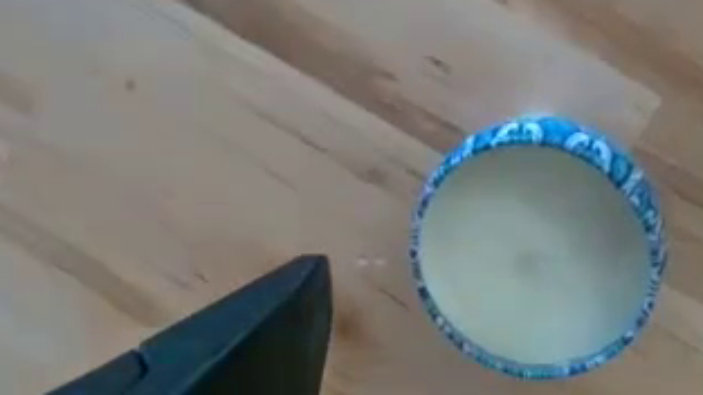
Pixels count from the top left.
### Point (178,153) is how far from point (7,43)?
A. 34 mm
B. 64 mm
B

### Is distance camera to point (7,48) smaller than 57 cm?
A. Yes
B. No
A

